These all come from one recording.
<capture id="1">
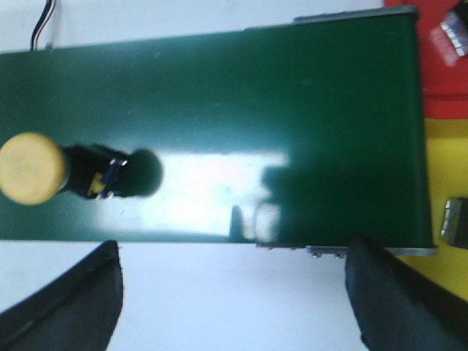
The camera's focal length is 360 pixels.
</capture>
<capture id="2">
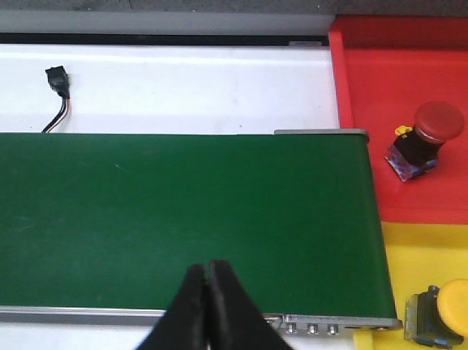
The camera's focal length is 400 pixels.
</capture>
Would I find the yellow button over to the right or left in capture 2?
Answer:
right
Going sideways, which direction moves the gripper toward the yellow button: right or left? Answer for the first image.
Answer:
left
